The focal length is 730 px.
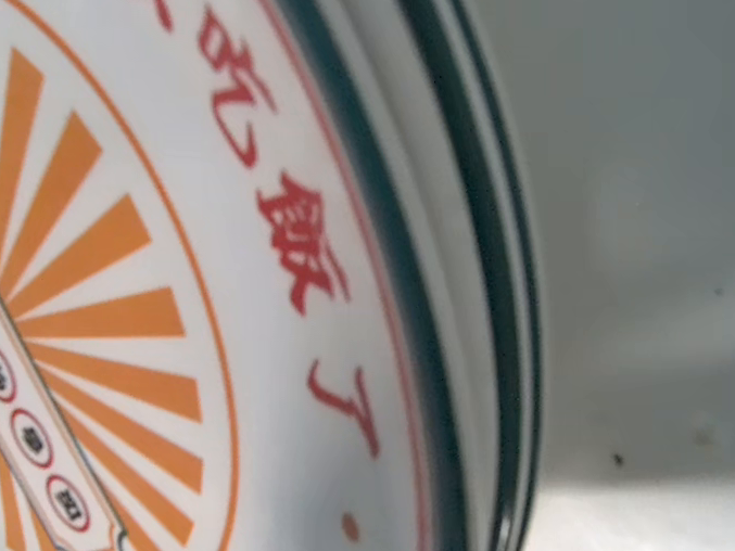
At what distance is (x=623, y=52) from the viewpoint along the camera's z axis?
0.274 ft

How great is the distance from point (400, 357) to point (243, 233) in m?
0.02

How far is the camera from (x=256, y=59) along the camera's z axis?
0.07 metres

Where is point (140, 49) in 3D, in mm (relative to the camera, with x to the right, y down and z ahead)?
(-26, -24, 83)

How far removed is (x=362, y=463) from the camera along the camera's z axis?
81mm

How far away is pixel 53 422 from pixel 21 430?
1.2 centimetres

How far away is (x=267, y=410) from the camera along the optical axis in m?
0.09

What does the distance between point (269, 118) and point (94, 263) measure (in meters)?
0.05

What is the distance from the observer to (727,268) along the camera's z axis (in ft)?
0.28

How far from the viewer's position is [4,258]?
117mm

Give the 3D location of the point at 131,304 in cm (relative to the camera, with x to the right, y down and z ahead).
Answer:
(-3.4, 0.4, 10.2)

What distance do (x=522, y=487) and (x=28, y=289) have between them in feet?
0.27

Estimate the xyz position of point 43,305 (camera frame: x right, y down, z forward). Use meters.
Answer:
(-0.053, 0.005, 0.116)

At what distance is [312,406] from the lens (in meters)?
0.08

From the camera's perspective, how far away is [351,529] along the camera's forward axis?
8.5 cm

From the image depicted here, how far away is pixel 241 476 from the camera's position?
9.9 cm
